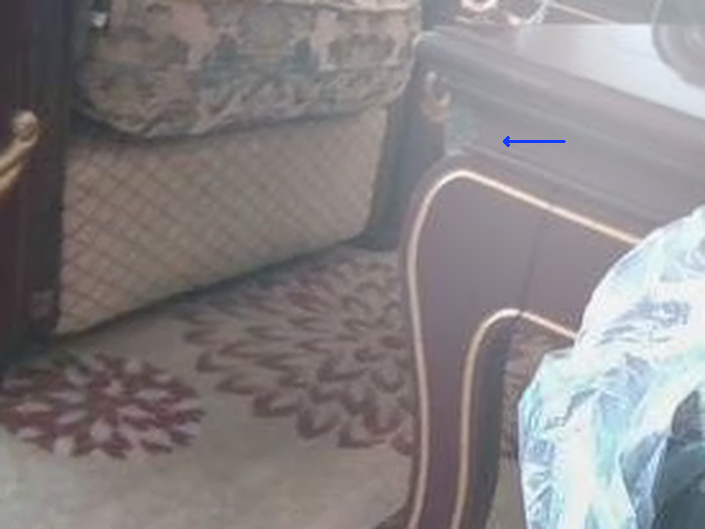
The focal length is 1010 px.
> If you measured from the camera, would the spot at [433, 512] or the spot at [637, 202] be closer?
the spot at [637, 202]
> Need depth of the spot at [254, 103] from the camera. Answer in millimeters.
1210 mm
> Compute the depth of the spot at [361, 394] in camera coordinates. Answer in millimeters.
1267 mm
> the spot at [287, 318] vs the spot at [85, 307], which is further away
the spot at [287, 318]
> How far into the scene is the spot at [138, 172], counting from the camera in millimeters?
1183 mm
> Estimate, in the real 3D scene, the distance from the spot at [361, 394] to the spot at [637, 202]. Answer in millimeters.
616 mm
